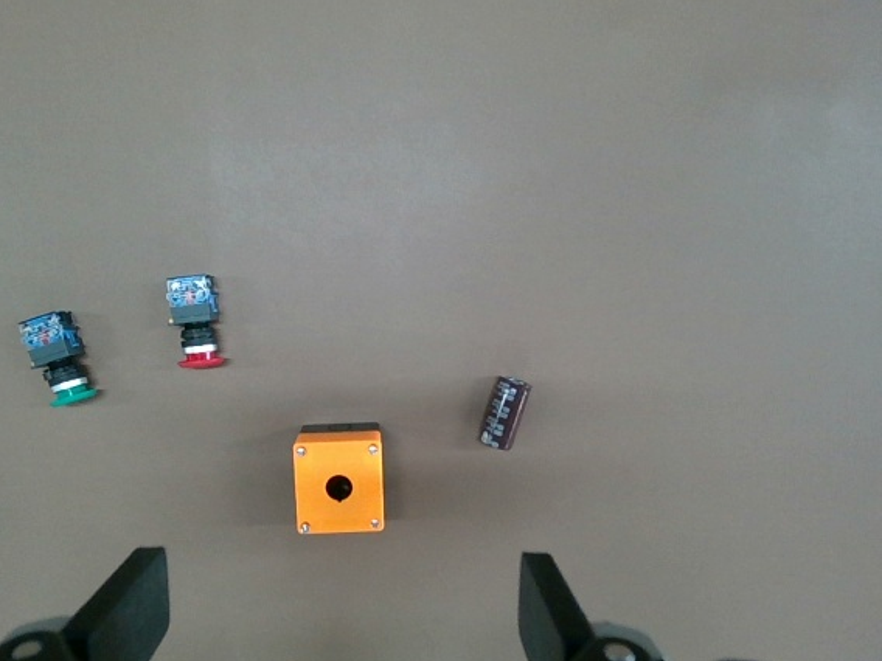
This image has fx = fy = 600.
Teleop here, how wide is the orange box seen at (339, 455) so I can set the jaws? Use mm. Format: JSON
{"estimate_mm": 71}
